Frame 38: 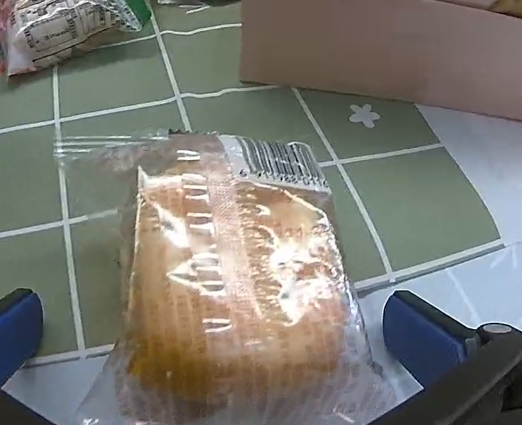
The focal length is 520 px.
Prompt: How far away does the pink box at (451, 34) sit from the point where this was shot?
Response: ~19.2 cm

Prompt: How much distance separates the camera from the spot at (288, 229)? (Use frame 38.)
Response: ~13.4 cm

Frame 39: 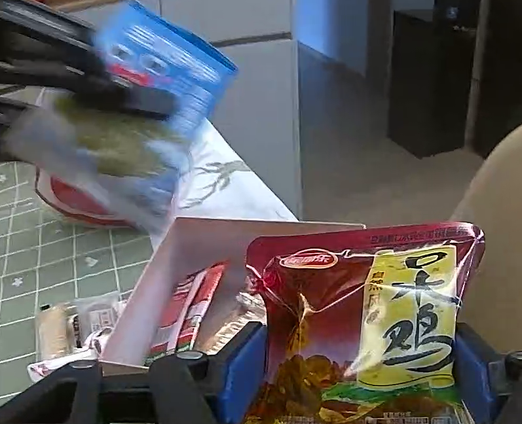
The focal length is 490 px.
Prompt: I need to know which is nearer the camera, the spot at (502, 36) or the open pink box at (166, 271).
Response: the open pink box at (166, 271)

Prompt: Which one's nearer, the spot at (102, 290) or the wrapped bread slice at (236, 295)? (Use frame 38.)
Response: the wrapped bread slice at (236, 295)

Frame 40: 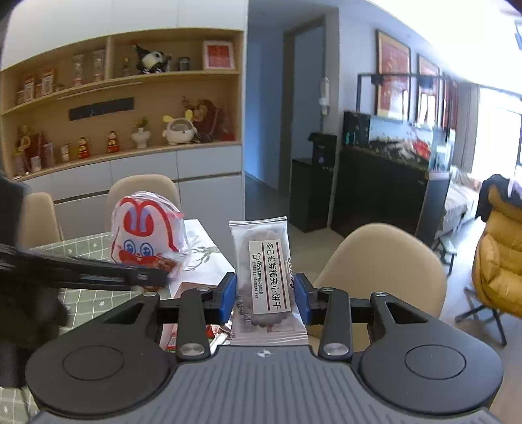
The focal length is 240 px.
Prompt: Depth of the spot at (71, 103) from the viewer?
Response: ~113.7 cm

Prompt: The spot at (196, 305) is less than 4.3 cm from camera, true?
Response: no

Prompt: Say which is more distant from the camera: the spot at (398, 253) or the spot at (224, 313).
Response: the spot at (398, 253)

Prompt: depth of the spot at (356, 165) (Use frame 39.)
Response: ~239.1 cm

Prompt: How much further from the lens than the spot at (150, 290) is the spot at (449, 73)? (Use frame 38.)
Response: ~8.8 cm

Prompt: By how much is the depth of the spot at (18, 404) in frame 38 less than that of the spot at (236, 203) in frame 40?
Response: 162.6 cm

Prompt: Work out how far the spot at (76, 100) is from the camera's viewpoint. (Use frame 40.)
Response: ~114.6 cm

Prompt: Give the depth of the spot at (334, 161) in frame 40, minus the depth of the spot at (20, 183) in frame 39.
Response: 156.7 cm

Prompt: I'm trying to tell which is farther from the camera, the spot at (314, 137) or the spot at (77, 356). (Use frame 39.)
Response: the spot at (314, 137)

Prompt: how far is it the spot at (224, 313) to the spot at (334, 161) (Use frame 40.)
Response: ~242.8 cm

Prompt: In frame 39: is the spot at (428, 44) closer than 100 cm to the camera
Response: no

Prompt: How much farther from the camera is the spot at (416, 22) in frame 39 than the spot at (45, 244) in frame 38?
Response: 200.7 cm

